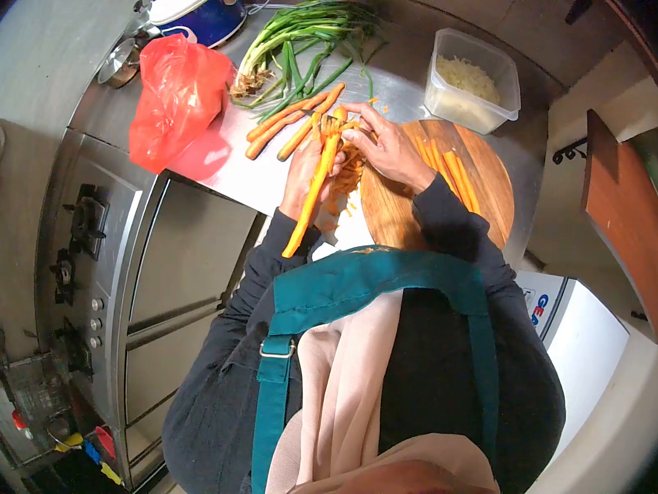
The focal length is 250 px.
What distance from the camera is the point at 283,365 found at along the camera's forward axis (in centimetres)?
18.6

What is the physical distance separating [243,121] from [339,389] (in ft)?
1.753

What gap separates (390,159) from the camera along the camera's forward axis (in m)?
0.286

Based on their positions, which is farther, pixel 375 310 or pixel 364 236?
pixel 364 236

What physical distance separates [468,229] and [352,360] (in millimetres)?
243

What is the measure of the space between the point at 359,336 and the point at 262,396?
0.294 feet

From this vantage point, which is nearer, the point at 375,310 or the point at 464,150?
the point at 375,310

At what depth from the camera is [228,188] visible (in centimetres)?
48.7

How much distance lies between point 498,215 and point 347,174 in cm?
31.1

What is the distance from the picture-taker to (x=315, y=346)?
17.9 cm

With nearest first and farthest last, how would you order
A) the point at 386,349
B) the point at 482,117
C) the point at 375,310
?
1. the point at 386,349
2. the point at 375,310
3. the point at 482,117

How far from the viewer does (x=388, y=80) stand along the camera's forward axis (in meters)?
0.449

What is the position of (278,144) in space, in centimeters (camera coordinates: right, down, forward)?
(-10.3, -21.0, 48.4)

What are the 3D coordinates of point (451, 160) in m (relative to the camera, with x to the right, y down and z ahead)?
(0.227, -0.159, 0.412)

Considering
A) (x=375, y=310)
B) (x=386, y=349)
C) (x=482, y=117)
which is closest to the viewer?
(x=386, y=349)

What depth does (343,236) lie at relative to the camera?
45.6cm

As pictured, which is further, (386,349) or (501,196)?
(501,196)

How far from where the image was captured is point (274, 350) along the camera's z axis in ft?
0.647

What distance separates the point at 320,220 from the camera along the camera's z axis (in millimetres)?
474

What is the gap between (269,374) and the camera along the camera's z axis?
18.0cm

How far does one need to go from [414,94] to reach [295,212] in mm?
381

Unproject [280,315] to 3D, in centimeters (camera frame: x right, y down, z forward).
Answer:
(-4.6, 6.6, 23.5)

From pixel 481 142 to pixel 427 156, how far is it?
0.136 meters
